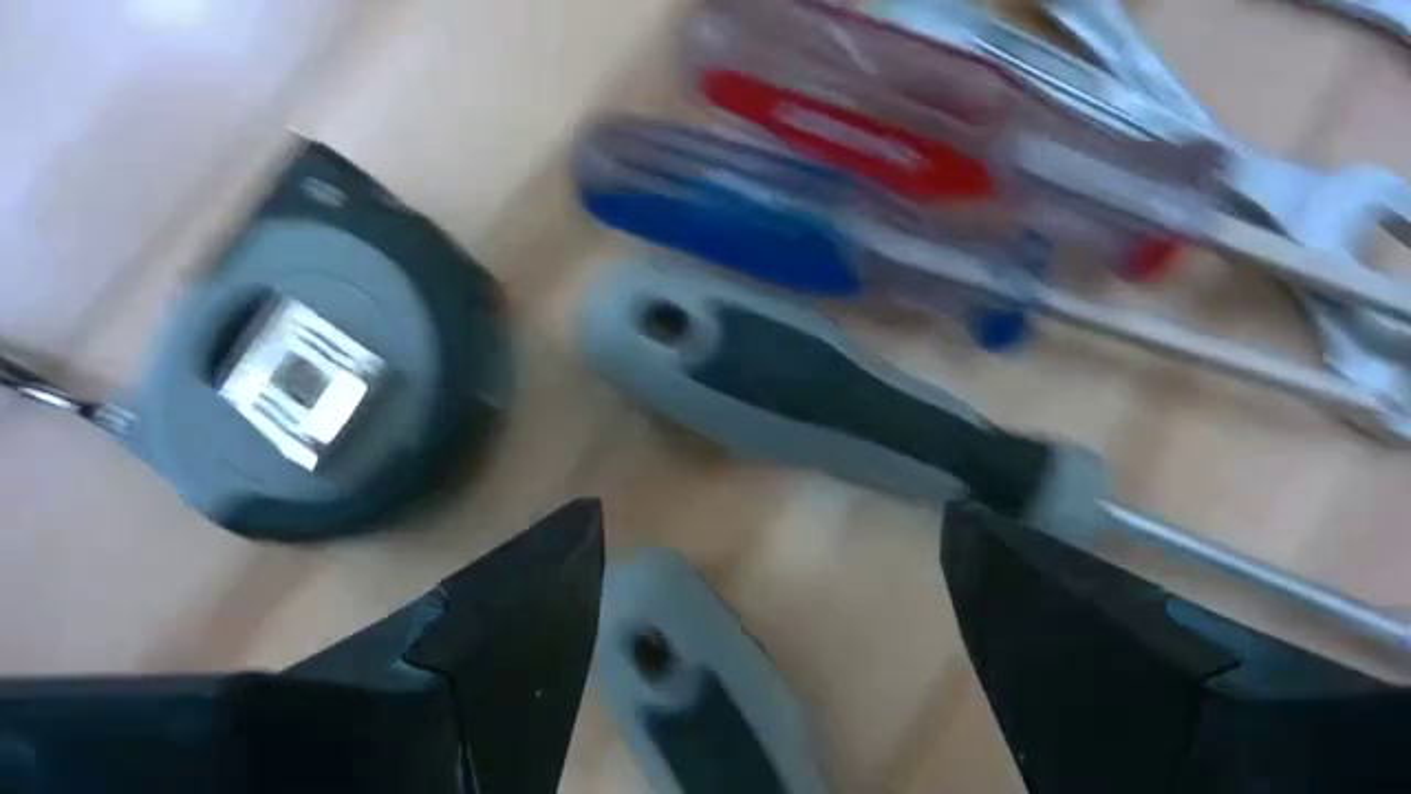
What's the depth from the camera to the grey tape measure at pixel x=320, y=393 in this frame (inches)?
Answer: It's 5 inches away.
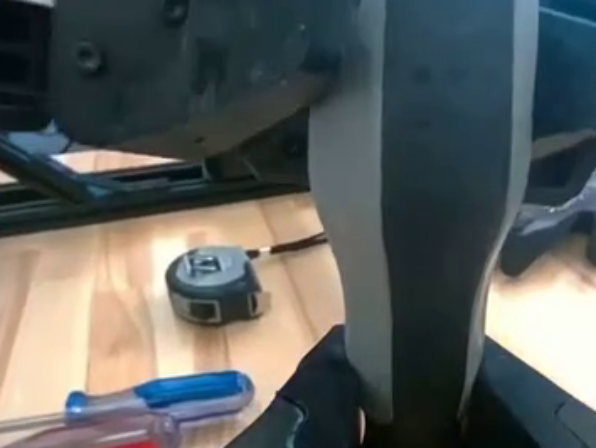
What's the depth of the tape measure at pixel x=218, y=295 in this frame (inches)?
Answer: It's 14 inches away.
